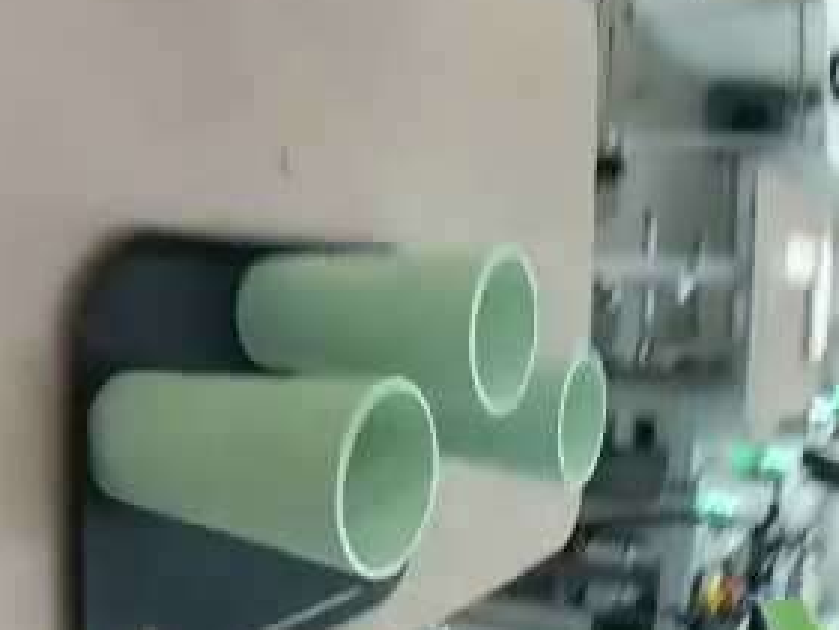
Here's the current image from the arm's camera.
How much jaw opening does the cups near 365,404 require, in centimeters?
7.6 centimetres

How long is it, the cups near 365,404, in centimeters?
17.1 centimetres

